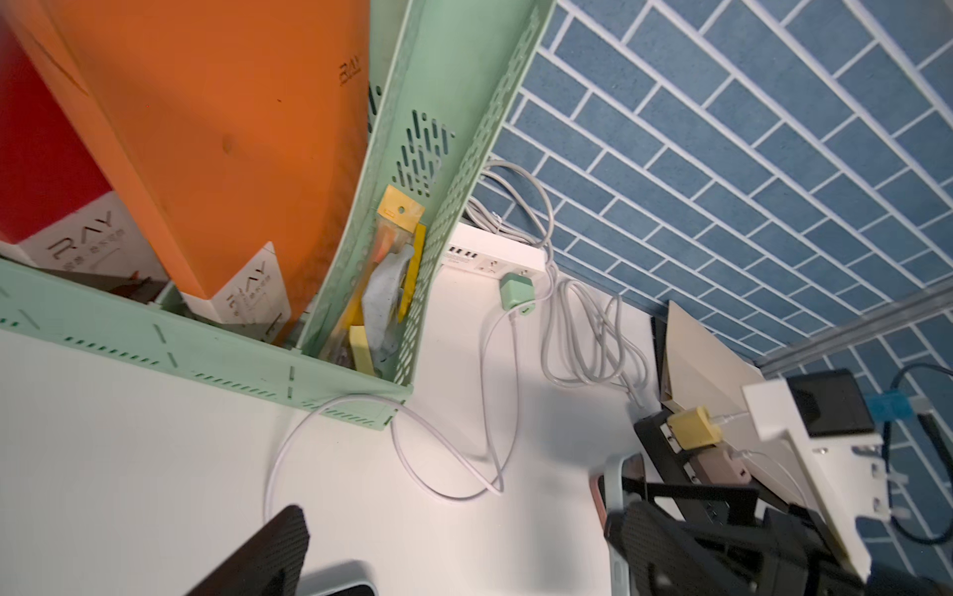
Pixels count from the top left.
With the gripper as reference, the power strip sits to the right.
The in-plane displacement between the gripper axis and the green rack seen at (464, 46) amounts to 0 centimeters left and 16 centimeters up.
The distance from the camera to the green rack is 30 centimeters.
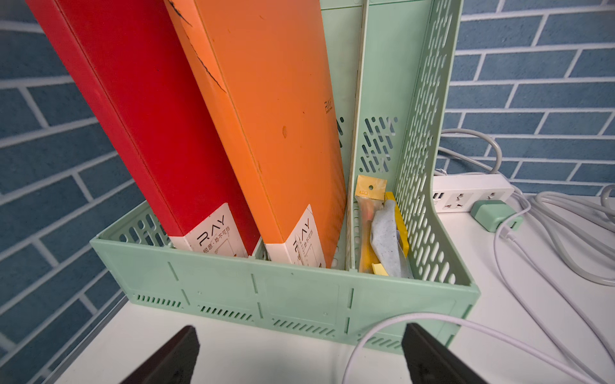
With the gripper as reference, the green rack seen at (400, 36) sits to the right.
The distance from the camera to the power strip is 33 centimeters.
